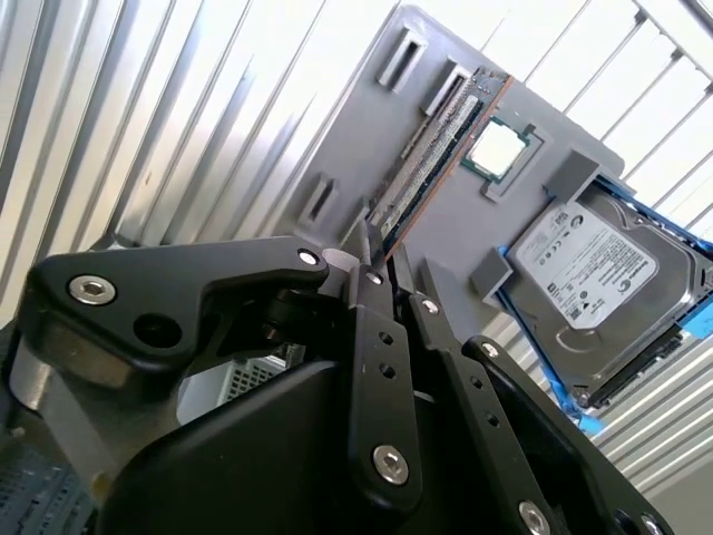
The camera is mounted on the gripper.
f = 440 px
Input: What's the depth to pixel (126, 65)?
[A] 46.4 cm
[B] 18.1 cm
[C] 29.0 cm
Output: C
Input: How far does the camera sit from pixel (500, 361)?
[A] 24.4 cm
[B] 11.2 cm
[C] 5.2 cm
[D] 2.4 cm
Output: B
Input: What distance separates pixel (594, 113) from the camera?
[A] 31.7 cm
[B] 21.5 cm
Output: A
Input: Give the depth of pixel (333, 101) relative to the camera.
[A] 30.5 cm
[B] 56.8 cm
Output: A
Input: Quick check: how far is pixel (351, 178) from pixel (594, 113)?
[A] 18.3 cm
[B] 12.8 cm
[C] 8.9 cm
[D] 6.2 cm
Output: A
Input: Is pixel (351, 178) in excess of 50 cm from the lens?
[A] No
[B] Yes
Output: A
